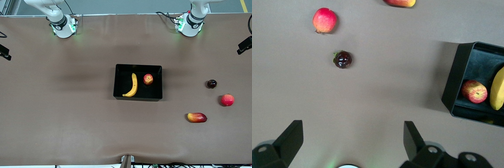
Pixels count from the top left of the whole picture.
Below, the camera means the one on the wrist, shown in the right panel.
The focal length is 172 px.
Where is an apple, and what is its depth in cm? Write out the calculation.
Position in the image: (474, 92)
Edge pixels: (469, 100), (480, 83)
Size in pixels = √((480 − 469)² + (100 − 83)²) = 20 px
Physical size ≈ 6.7 cm
Depth = focal length × physical size ÷ size in pixels = 172 × 6.7 ÷ 20 = 57.6 cm
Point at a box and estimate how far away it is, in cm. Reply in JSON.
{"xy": [455, 78], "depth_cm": 56.2}
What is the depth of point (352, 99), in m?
0.65
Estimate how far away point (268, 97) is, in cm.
65.7
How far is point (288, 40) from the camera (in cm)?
61.6
